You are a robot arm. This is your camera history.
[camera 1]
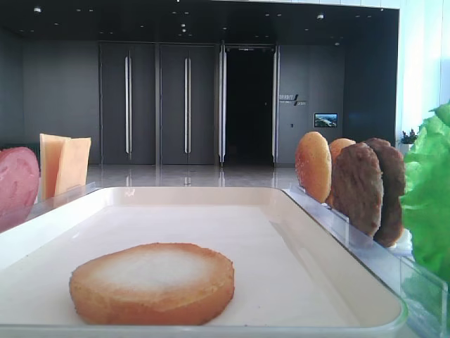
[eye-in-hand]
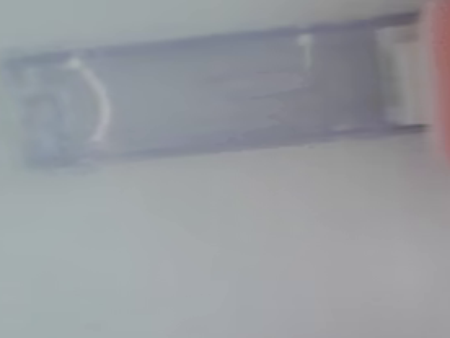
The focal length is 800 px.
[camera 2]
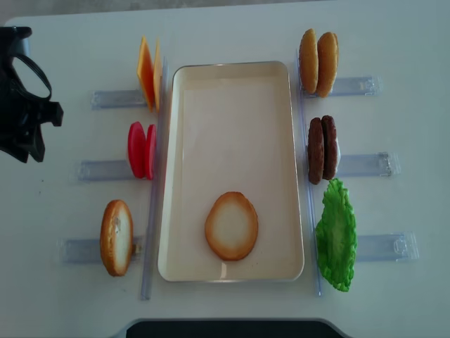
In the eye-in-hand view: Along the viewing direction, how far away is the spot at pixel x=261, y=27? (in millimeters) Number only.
236
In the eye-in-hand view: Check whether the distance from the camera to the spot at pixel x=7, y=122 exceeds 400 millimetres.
No
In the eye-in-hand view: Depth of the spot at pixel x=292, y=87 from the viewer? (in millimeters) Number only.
238
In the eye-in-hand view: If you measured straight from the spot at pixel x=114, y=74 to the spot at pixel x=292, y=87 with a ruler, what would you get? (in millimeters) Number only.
53
